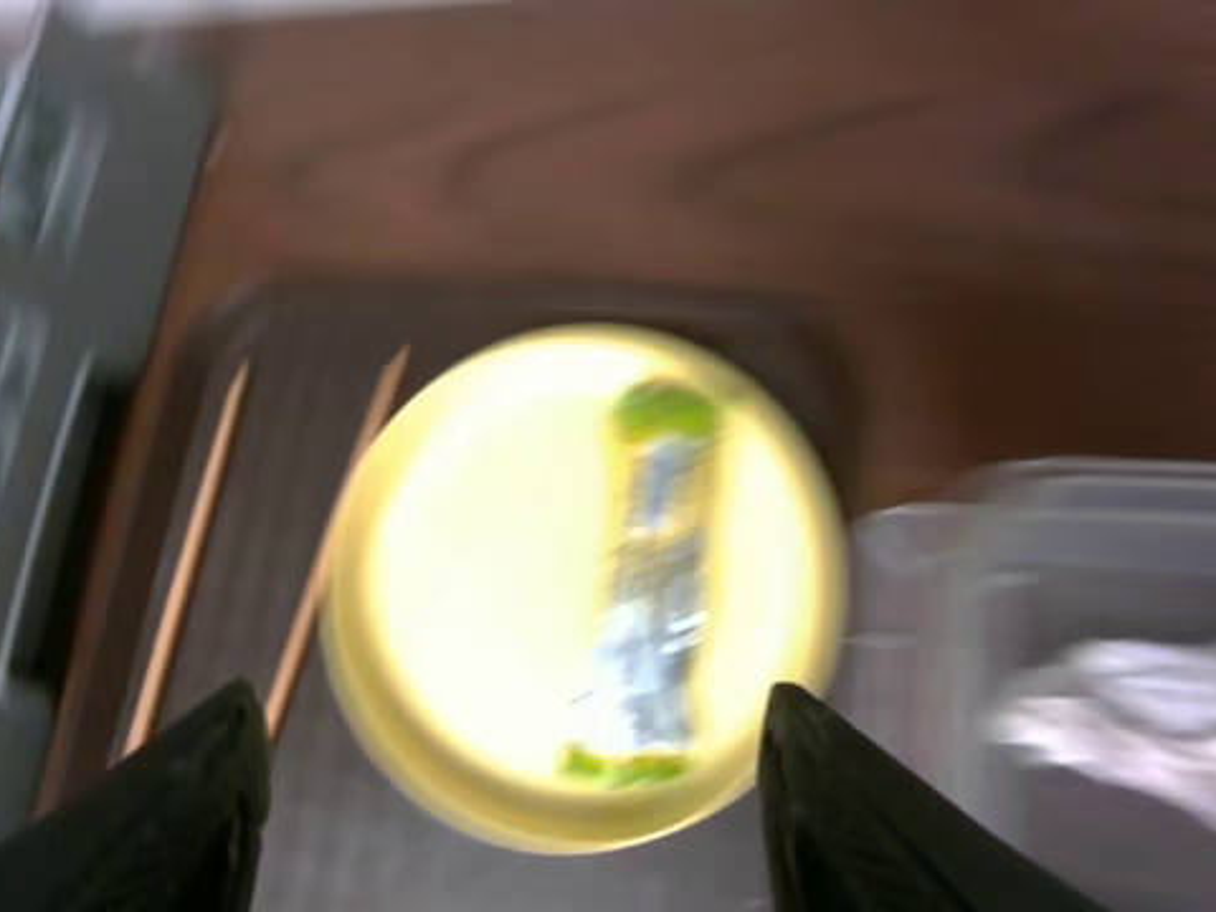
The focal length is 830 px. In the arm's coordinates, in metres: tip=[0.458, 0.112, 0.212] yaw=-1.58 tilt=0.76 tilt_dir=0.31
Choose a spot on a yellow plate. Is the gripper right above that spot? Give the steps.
Yellow plate: at (469, 583)
Spot straight below the gripper: (678, 713)
Offset right in the image ≈ -0.078 m
Offset up in the image ≈ 0.048 m
Image right, in the arm's axes = (cos(yaw), sin(yaw)) = (cos(-1.58), sin(-1.58)) = (-0.009, -1.000)
Image up, in the arm's axes = (-sin(yaw), cos(yaw)) = (1.000, -0.009)
Move = offset right × image right + offset up × image up = -0.078 × (-0.009, -1.000) + 0.048 × (1.000, -0.009) = (0.049, 0.078) m
New position = tip + move = (0.458, 0.112) + (0.049, 0.078) = (0.507, 0.190) m
Distance to move = √(0.049² + 0.078²) = 0.092 m
Lined up (within 0.02 m)? 0.092 ≥ 0.02, so no
